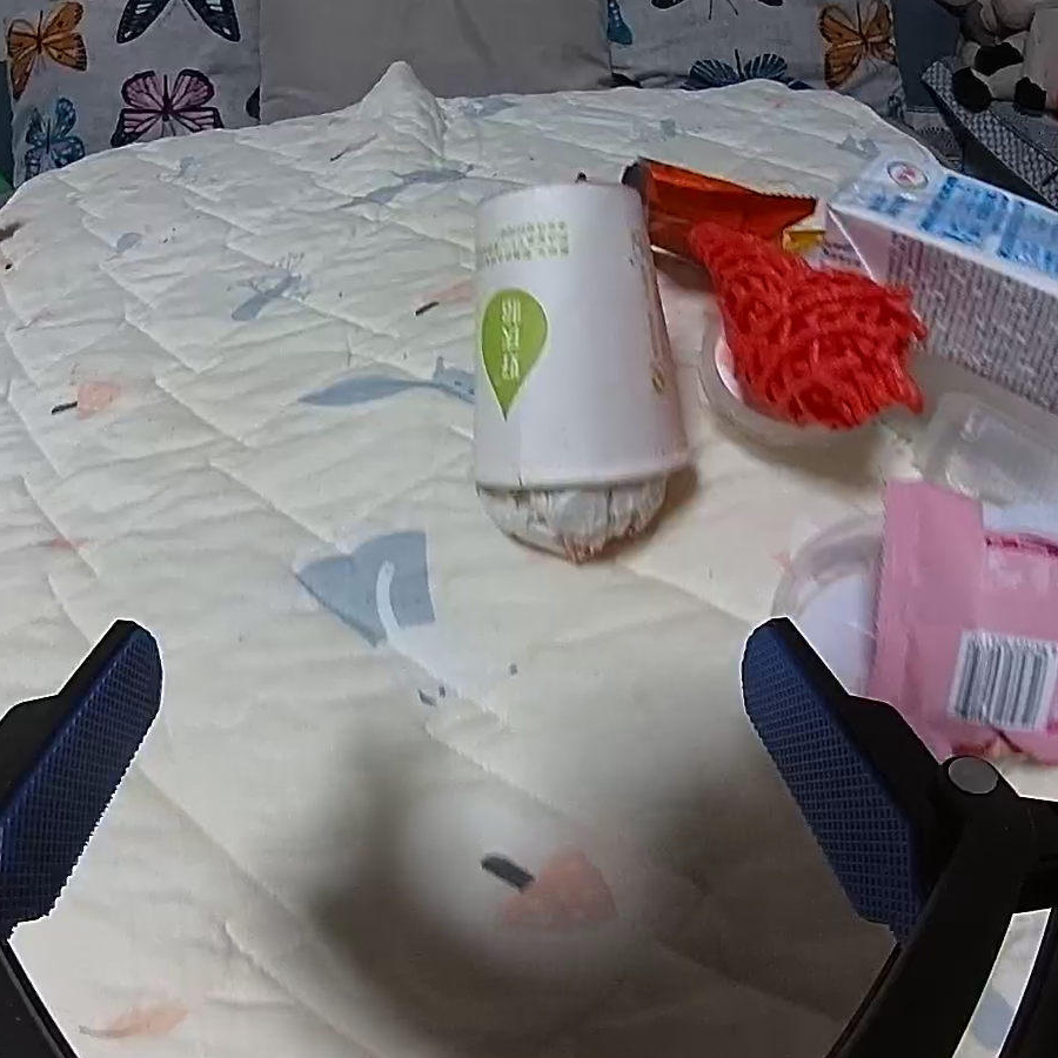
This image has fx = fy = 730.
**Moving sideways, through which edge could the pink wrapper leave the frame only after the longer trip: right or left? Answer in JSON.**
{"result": "left"}

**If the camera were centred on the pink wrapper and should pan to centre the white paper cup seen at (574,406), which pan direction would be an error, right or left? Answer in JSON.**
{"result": "right"}

